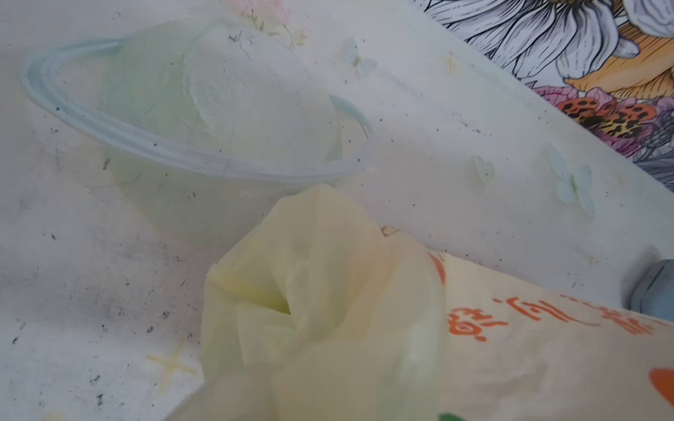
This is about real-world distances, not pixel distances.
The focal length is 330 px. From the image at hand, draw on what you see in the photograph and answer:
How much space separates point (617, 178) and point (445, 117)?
0.37 m

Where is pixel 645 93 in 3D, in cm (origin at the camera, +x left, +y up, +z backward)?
(-44.7, 16.0, -50.8)

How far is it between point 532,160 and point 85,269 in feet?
1.67

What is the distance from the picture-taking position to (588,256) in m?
0.48

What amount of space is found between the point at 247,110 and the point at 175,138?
2.52 inches

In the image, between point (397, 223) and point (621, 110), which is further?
point (621, 110)

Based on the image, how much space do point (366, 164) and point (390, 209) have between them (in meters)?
0.05

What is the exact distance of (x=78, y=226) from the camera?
7.95 inches

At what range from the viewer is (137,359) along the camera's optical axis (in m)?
0.20

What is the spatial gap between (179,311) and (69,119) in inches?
5.60

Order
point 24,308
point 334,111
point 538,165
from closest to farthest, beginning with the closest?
point 24,308 < point 334,111 < point 538,165

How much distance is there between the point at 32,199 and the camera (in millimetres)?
193

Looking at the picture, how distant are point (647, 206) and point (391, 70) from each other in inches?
21.20

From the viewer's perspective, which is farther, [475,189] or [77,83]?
[475,189]

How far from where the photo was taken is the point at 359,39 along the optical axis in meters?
0.36

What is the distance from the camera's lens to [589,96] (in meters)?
0.53

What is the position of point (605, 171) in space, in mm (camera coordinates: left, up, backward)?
(-429, 59, -561)

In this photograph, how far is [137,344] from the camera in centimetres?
20.4

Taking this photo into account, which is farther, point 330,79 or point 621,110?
point 621,110

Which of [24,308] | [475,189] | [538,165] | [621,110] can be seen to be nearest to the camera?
[24,308]

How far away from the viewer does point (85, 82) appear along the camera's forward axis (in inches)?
8.72

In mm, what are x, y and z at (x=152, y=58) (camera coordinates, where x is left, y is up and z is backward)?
(146, 112, -248)

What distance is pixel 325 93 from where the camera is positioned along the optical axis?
323mm
